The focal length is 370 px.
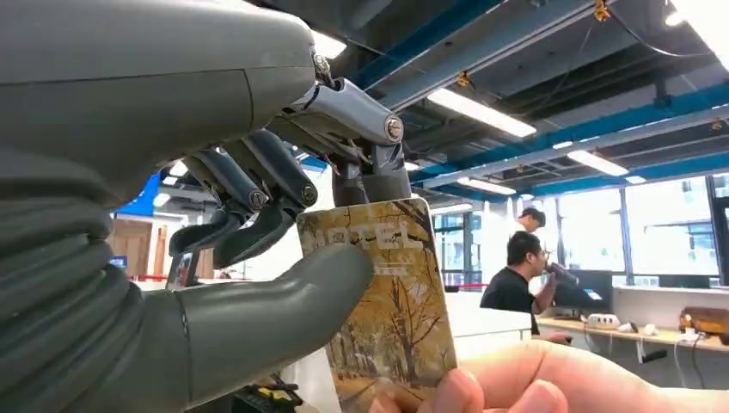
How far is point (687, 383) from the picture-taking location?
1697 mm

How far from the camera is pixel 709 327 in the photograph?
69.10 inches

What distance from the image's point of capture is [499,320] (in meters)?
0.39

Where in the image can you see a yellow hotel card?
[387, 297]

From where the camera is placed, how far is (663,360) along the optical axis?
1.78 metres
